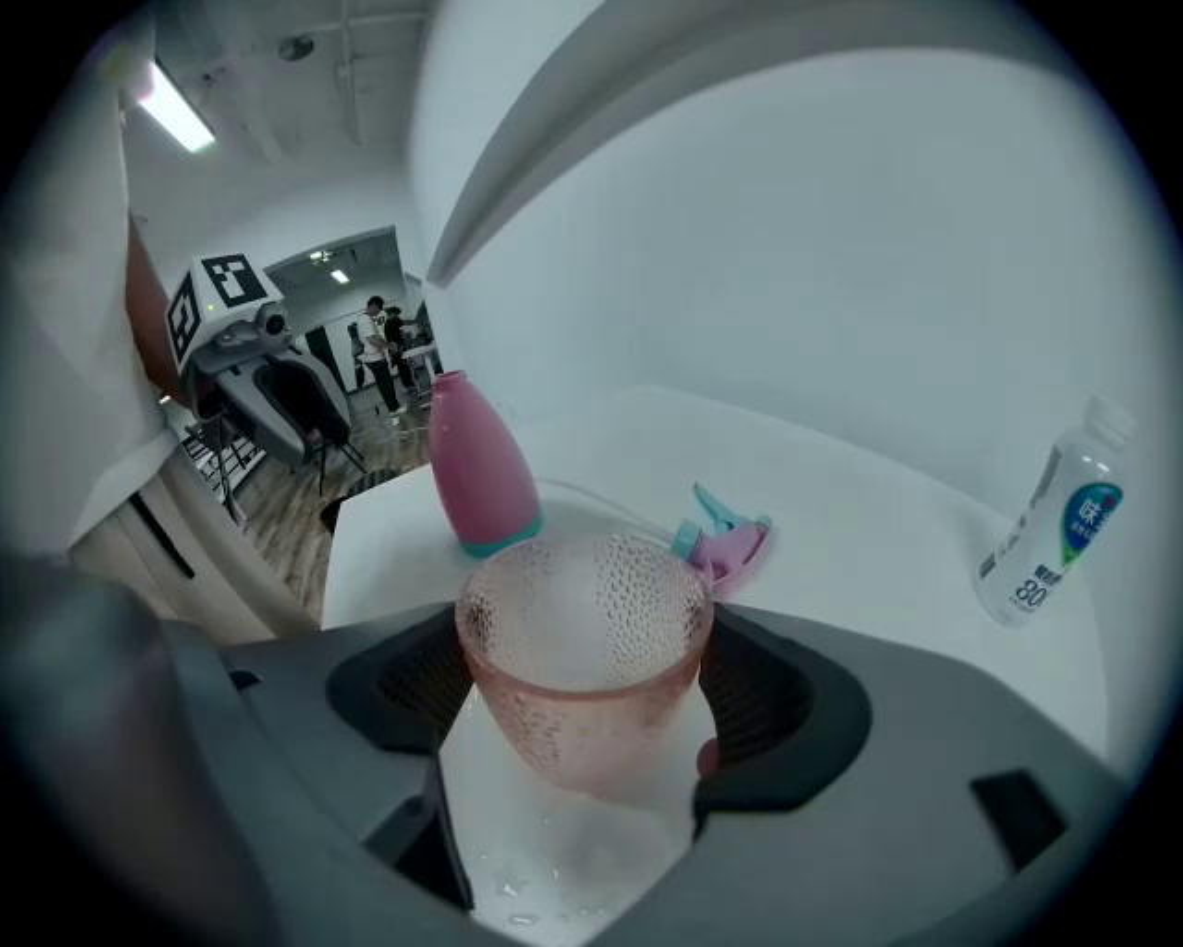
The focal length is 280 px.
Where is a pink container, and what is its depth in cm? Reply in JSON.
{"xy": [487, 489], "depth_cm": 20.4}
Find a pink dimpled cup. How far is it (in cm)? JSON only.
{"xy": [581, 633], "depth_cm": 10.0}
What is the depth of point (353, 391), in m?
4.345
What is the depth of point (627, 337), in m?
0.665
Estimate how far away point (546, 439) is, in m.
0.421
